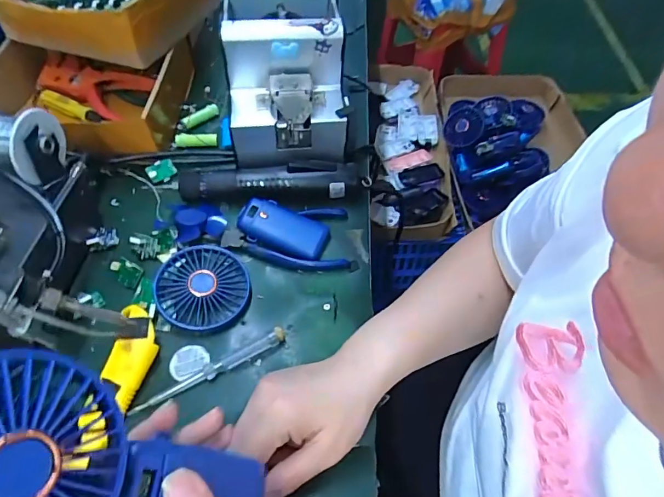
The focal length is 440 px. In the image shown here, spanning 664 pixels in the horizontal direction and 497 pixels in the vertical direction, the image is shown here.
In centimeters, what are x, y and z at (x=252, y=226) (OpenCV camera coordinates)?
(-8.2, -2.3, 45.3)

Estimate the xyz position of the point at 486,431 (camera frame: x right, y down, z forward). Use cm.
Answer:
(11.5, 13.7, 32.8)

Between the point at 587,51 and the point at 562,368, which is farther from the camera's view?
the point at 587,51

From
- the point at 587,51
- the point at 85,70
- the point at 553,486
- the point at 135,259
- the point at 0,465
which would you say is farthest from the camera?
the point at 587,51

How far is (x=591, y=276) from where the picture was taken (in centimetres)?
26.8

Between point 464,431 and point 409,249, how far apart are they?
1.726 ft

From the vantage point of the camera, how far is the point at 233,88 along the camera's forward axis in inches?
18.59

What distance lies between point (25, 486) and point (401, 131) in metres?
0.97

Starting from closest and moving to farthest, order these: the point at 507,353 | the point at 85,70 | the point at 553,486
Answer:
1. the point at 553,486
2. the point at 507,353
3. the point at 85,70

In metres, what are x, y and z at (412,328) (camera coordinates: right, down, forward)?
(0.071, 0.071, 0.390)

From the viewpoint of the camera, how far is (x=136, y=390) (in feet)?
1.20

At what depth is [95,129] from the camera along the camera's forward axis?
466 mm

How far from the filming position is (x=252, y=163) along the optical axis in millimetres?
486

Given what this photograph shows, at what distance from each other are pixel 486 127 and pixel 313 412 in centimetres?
76.7

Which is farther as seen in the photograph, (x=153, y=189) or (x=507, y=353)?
(x=153, y=189)

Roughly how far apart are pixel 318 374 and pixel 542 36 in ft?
5.04

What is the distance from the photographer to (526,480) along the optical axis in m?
0.27

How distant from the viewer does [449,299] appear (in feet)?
1.34

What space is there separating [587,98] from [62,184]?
5.938 feet

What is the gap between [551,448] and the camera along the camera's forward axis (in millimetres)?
266

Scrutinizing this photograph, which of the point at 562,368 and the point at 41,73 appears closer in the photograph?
the point at 562,368

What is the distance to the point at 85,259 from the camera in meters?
0.45

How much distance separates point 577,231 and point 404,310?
16.8 centimetres
